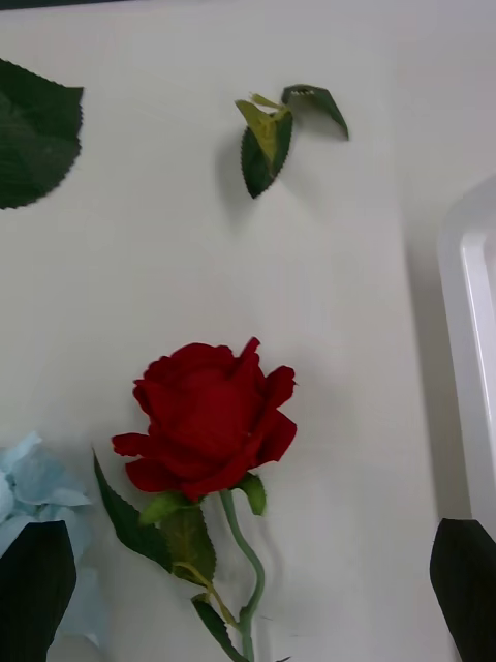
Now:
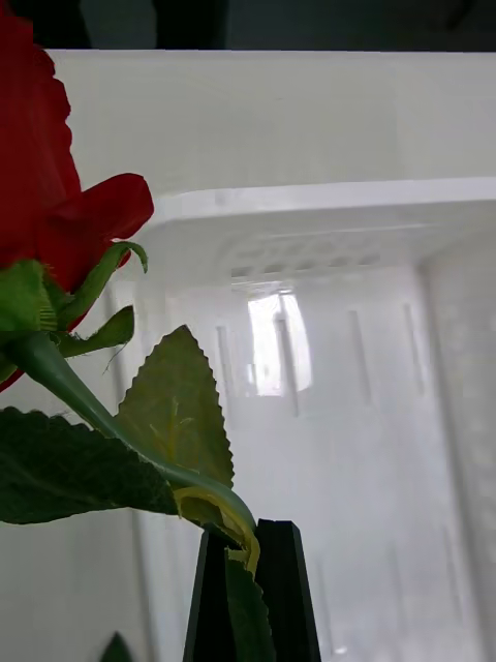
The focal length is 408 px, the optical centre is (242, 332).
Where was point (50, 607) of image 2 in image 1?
[343, 642]
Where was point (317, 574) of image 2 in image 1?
out of view
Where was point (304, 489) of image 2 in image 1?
out of view
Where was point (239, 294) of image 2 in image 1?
out of view
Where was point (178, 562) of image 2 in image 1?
out of view
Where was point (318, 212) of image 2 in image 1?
out of view
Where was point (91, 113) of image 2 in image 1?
[388, 45]
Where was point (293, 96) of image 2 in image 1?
out of view
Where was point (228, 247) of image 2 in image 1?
out of view
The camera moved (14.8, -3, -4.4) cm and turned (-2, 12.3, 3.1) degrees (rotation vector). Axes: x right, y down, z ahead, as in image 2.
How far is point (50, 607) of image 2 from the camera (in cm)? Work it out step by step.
In image 1: (343, 642)
Lens distortion: small
Without the rotation = (343, 642) rotated by (2, -12.3, -3.1) degrees = (267, 607)
Parallax in x = 267 - 50 = 217 px
Pixels from centre = 267 - 242 = 25 px
Depth = (focal length · move right - pixels from centre · move ahead) / parallax = (408 · 14.8 - 25 · (-4.4)) / 217 = (6038.4 - (-110)) / 217 = 6148.4 / 217 = 28.3 cm
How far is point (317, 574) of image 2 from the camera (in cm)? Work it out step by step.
In image 1: out of view, so can't triangulate
Estimated depth ≈ 29.8 cm
